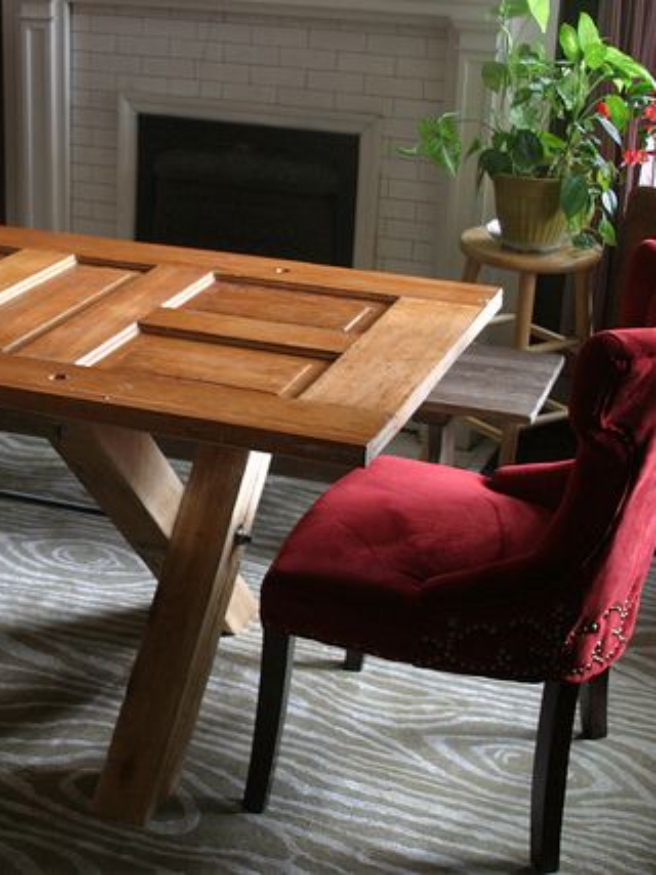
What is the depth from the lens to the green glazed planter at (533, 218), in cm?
371.7
